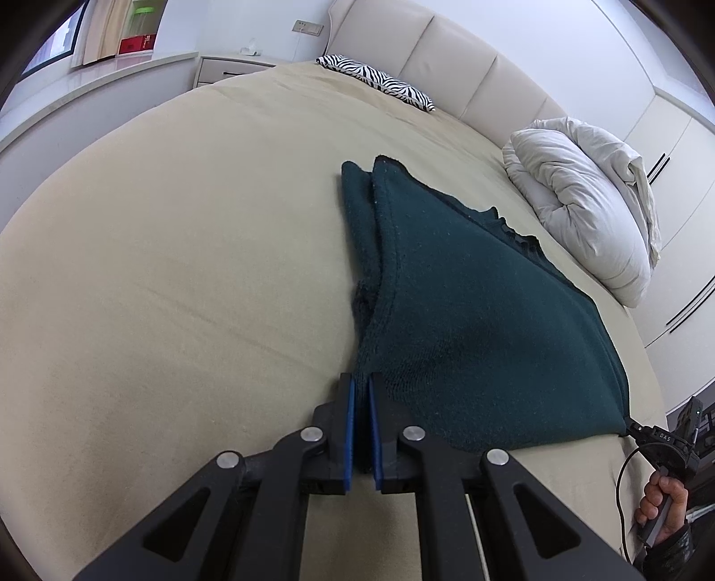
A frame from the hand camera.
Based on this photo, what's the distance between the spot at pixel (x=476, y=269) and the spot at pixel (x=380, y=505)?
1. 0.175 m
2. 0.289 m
1. 0.175 m
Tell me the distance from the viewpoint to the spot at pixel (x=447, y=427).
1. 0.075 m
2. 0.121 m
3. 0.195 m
2. 0.121 m
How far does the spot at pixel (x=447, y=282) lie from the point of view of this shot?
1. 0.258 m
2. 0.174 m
2. 0.174 m
